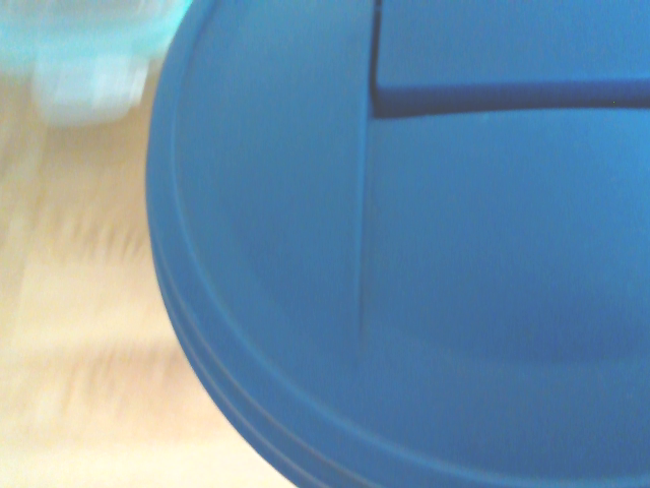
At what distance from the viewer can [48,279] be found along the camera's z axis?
0.342m

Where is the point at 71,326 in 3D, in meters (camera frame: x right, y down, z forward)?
(-0.136, 0.047, 0.333)

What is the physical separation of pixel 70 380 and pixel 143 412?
0.139ft

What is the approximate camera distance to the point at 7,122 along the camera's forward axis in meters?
0.372

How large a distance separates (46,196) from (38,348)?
8.7 centimetres

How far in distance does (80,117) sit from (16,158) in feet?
0.143

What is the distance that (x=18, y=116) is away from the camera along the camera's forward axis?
1.223ft

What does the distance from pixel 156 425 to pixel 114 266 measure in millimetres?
89

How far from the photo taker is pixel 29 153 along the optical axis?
0.365 metres

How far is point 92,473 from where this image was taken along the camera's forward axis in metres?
0.312

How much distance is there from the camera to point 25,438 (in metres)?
0.317

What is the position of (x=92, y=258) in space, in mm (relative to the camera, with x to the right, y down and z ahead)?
(-130, 11, 345)

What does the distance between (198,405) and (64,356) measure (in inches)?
3.01

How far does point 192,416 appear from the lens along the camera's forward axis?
31.9 cm

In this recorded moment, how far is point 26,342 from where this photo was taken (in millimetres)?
331

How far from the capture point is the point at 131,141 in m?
0.368

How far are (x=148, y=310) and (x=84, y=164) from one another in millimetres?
99

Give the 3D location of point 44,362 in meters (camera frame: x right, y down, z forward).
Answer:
(-0.149, 0.065, 0.328)
